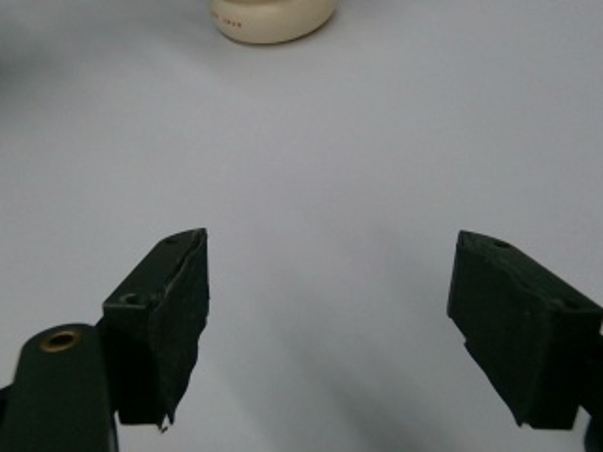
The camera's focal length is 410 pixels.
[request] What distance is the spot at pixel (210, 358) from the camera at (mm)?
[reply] 171 mm
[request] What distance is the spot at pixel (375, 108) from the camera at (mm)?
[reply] 254 mm
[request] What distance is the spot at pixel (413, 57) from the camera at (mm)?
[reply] 281 mm
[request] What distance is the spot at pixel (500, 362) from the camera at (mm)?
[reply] 82 mm
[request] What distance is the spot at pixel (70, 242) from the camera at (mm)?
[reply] 218 mm
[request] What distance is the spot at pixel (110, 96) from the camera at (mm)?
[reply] 297 mm
